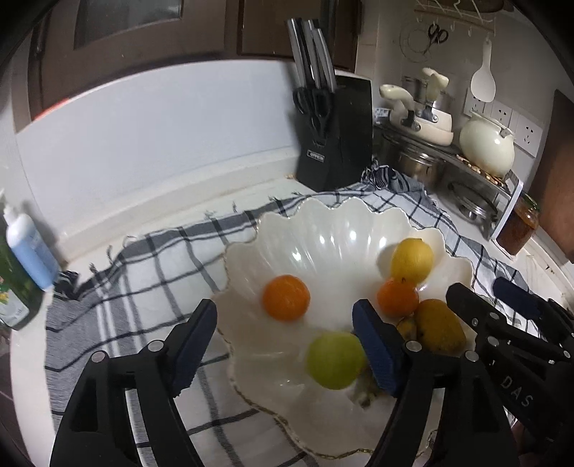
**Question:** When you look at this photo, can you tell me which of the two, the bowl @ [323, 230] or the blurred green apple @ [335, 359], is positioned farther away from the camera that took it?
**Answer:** bowl

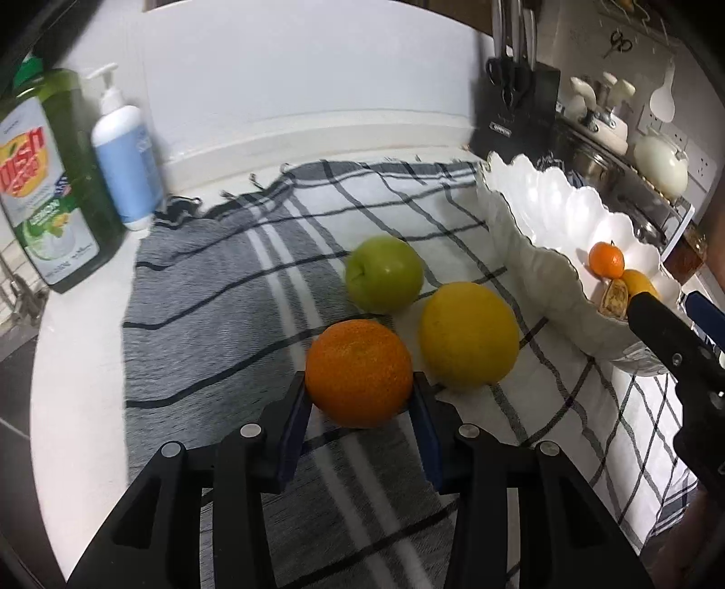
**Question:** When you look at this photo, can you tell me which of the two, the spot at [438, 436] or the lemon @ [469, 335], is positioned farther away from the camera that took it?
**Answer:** lemon @ [469, 335]

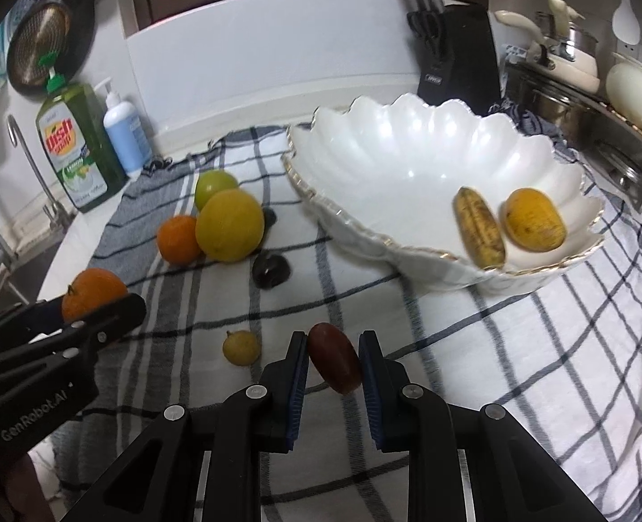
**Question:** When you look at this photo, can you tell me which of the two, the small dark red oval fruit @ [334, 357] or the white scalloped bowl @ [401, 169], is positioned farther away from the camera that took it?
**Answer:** white scalloped bowl

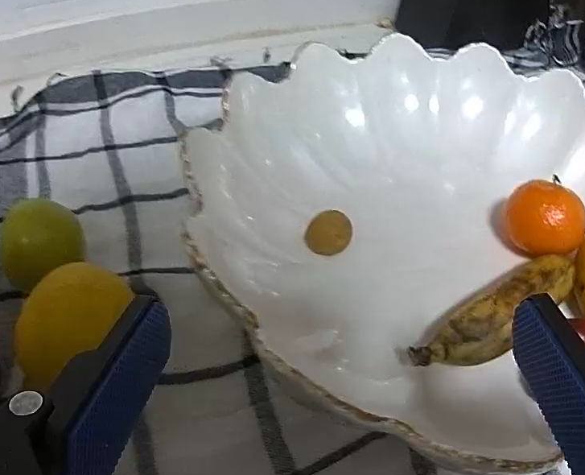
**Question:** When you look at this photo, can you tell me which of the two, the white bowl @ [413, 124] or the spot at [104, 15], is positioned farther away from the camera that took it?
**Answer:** spot at [104, 15]

